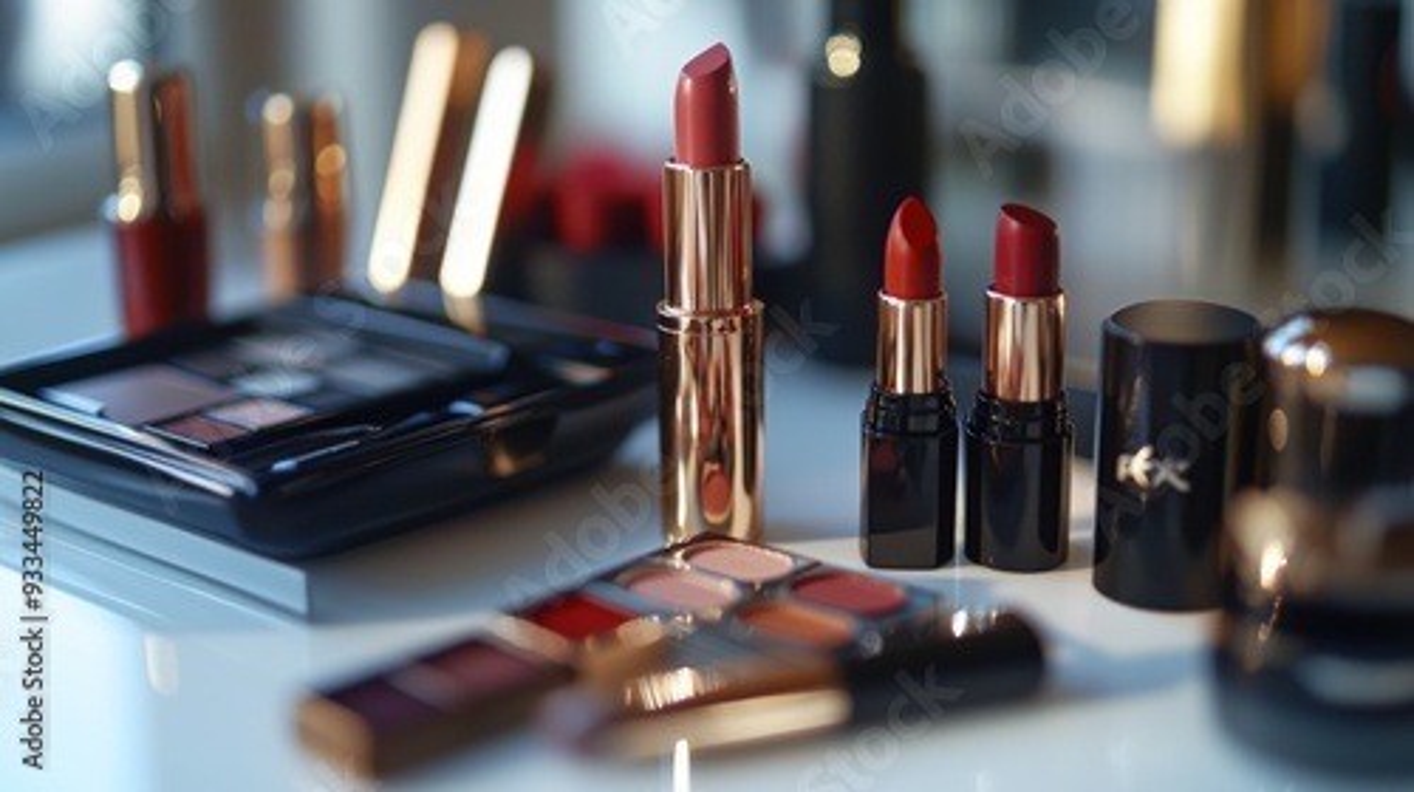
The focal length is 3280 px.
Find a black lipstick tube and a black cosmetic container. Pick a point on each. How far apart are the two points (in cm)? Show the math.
Black lipstick tube: pixel (909, 442), depth ≈ 62.0 cm
Black cosmetic container: pixel (1172, 448), depth ≈ 59.6 cm
Offset in the image plane ≈ 4.6 cm
Depth offset = 62.0 − 59.6 = 2.4 cm
Straight-line distance = √(offset in the image plane² + depth offset²) = √(4.6² + 2.4²) = 5.2 cm
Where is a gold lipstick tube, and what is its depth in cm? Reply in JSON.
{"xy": [711, 357], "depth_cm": 63.5}
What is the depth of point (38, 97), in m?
0.884
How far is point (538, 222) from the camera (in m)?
0.790
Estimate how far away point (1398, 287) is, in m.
0.707
